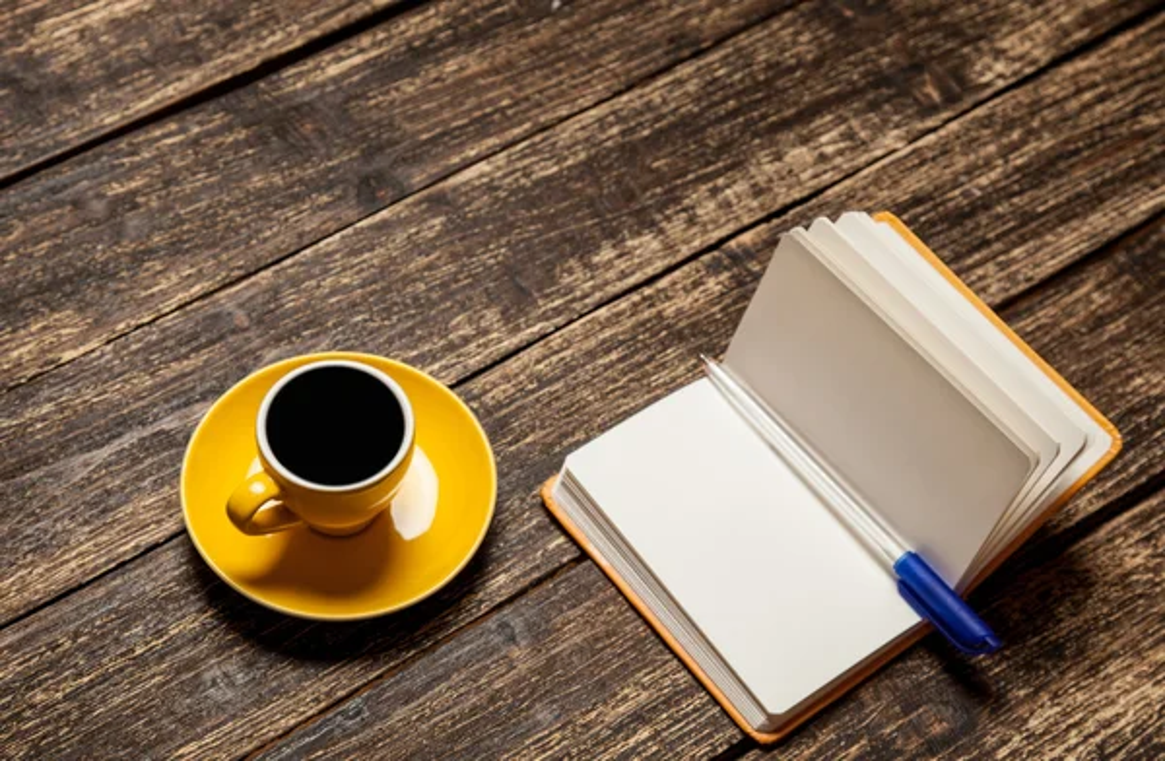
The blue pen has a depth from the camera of 81.1 centimeters.
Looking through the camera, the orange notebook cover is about 81.6 centimeters away.
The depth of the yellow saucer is 79.7 centimeters.
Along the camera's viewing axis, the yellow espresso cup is 76.8 centimeters out.
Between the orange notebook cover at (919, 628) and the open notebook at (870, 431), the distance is 7.6 centimeters.
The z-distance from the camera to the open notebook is 79.9 centimeters.
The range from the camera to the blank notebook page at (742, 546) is 81.3 centimeters.
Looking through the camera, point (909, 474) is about 79.2 centimeters away.
